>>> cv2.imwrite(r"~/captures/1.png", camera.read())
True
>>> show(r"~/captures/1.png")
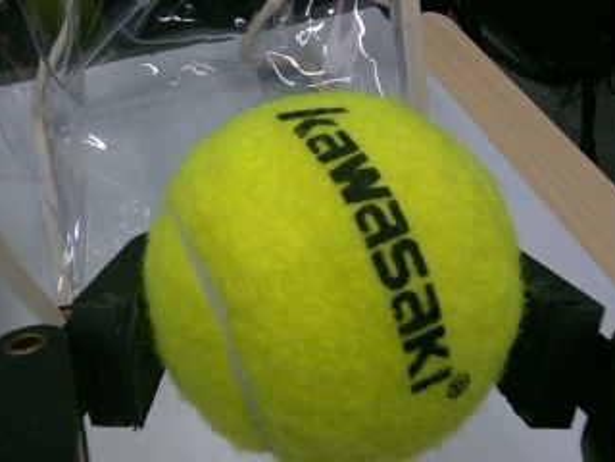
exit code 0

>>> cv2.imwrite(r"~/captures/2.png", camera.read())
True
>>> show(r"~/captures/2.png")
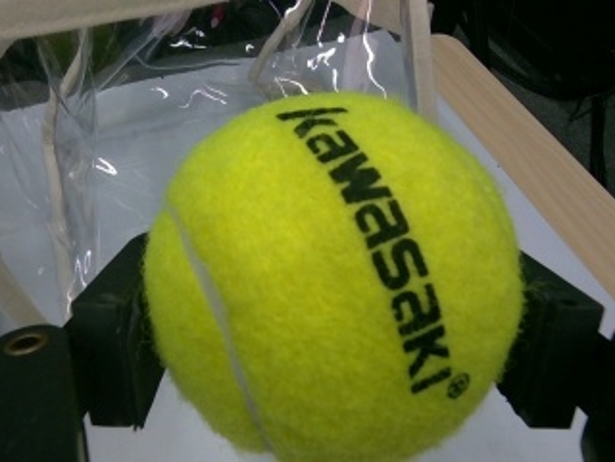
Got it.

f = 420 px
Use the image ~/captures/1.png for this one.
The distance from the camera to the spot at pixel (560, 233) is 331 mm.
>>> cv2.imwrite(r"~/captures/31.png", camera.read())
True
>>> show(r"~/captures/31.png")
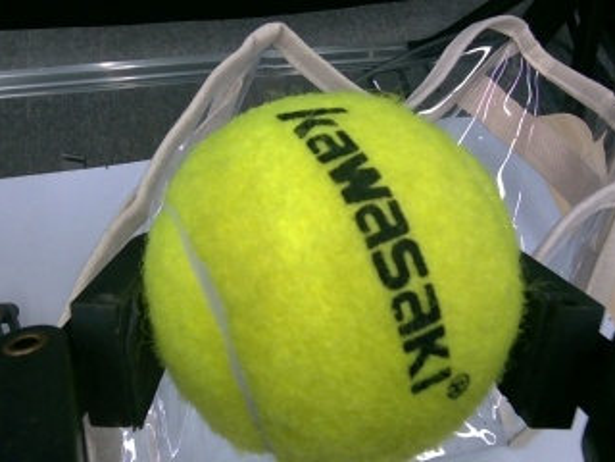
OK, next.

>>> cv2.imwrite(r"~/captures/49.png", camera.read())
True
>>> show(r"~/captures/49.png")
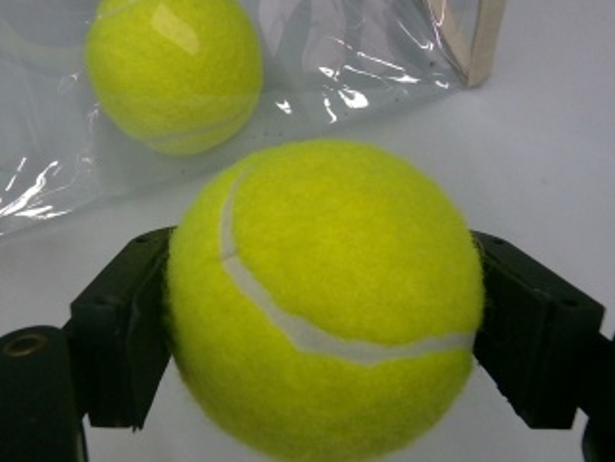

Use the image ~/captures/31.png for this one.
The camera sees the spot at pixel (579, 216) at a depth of 161 mm.
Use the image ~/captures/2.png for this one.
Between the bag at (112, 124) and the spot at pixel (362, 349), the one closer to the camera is the spot at pixel (362, 349).
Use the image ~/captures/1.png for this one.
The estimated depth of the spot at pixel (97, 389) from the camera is 69 mm.
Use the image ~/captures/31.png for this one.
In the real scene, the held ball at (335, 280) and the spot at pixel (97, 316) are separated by 40 mm, point to point.
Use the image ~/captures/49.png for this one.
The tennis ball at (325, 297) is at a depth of 66 mm.
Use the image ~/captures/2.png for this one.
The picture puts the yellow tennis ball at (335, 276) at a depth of 54 mm.
